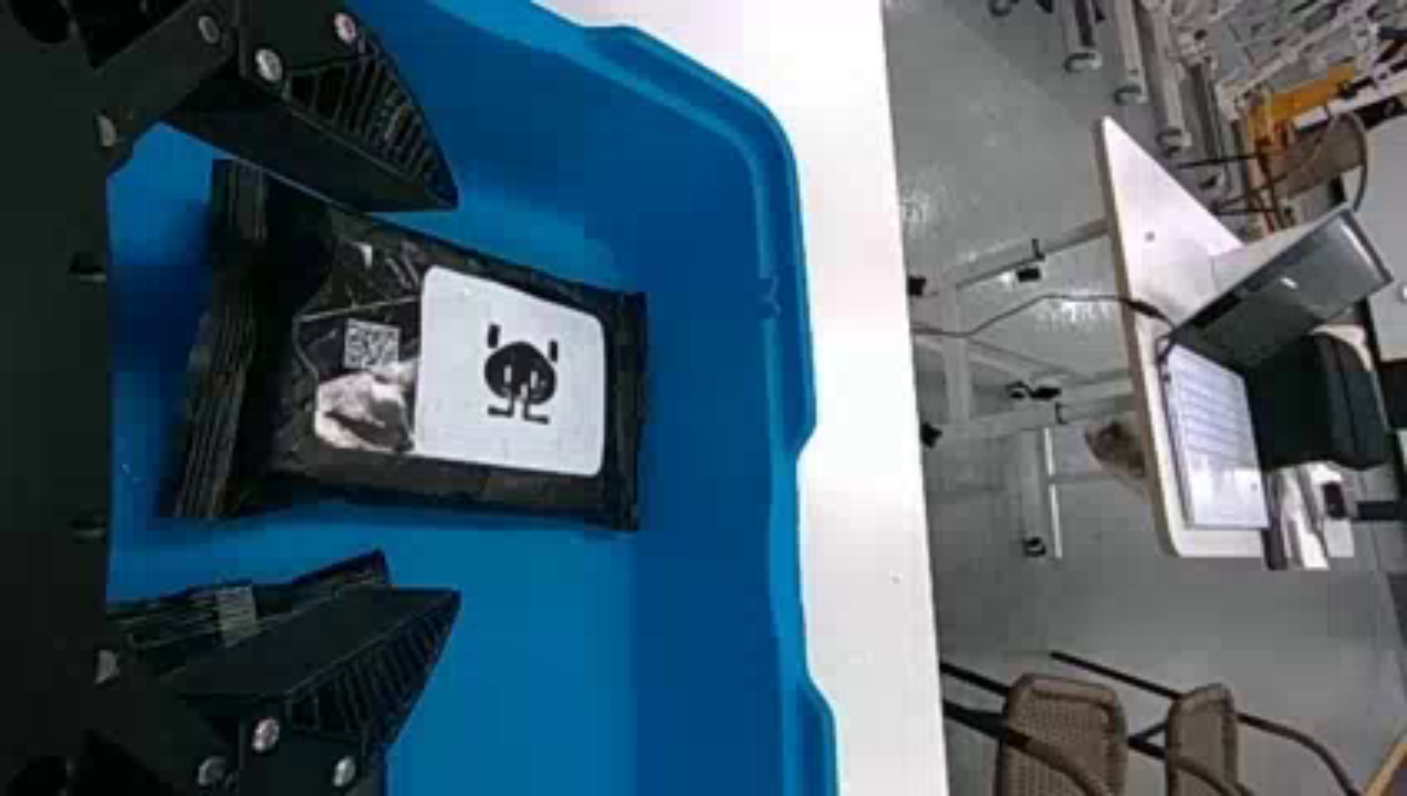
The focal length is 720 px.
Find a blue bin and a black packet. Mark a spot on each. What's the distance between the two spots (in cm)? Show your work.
Blue bin: pixel (622, 684), depth: about 25.6 cm
Black packet: pixel (416, 373), depth: about 20.2 cm
Gap across the image: about 12.1 cm
Depth gap = 25.6 - 20.2 = 5.4 cm
Distance = sqrt(gap across the image^2 + depth gap^2) = sqrt(12.1^2 + 5.4^2) = 13.3 cm
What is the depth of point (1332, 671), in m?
4.311
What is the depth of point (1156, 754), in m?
1.265
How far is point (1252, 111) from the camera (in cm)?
504.5
